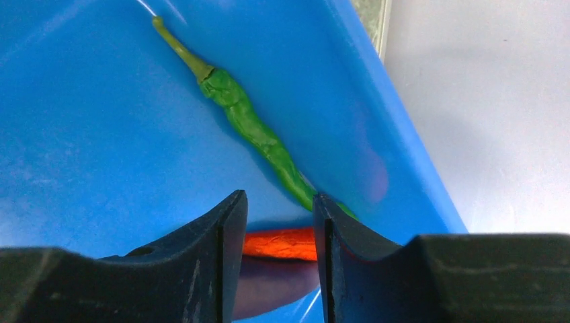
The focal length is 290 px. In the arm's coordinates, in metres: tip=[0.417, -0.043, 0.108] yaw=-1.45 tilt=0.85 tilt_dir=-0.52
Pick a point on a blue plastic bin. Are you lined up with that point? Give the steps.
Blue plastic bin: at (125, 156)
Where the gripper would land, going straight down: (211, 160)
Offset right in the picture ~ -0.059 m
Offset up in the picture ~ 0.010 m
Picture right, in the arm's axes = (cos(yaw), sin(yaw)) = (cos(-1.45), sin(-1.45)) = (0.121, -0.993)
Picture up, in the arm's axes = (-sin(yaw), cos(yaw)) = (0.993, 0.121)
Move = offset right * picture right + offset up * picture up = -0.059 * (0.121, -0.993) + 0.010 * (0.993, 0.121) = (0.003, 0.060) m
Target = tip + move = (0.417, -0.043) + (0.003, 0.060) = (0.420, 0.017) m
Distance to move = sqrt(0.003**2 + 0.060**2) = 0.060 m
Lined up (within 0.02 m)? 0.060 >= 0.02, so no
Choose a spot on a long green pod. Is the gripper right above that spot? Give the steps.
Long green pod: at (220, 87)
Where the gripper would land, going straight down: (211, 160)
Offset right in the picture ~ 0.003 m
Offset up in the picture ~ 0.055 m
Picture right, in the arm's axes = (cos(yaw), sin(yaw)) = (cos(-1.45), sin(-1.45)) = (0.121, -0.993)
Picture up, in the arm's axes = (-sin(yaw), cos(yaw)) = (0.993, 0.121)
Move = offset right * picture right + offset up * picture up = 0.003 * (0.121, -0.993) + 0.055 * (0.993, 0.121) = (0.055, 0.004) m
Target = tip + move = (0.417, -0.043) + (0.055, 0.004) = (0.472, -0.039) m
Distance to move = sqrt(0.055**2 + 0.004**2) = 0.055 m
Lined up (within 0.02 m)? 0.055 >= 0.02, so no
